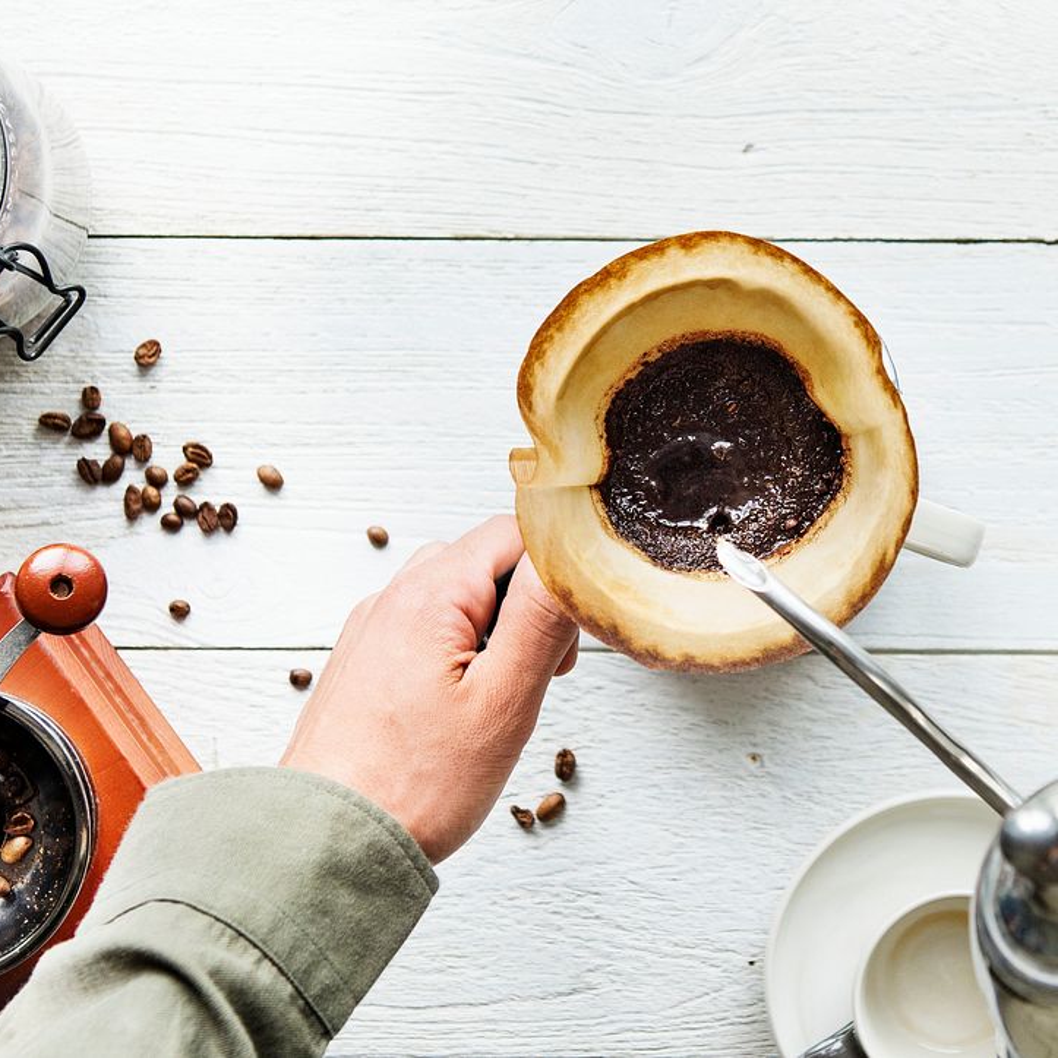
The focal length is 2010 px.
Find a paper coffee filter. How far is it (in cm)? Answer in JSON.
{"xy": [581, 455], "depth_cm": 59.2}
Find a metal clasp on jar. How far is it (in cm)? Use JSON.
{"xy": [31, 272], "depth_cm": 69.3}
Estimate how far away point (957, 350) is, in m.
0.76
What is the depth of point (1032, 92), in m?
0.75
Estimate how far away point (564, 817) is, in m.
0.77
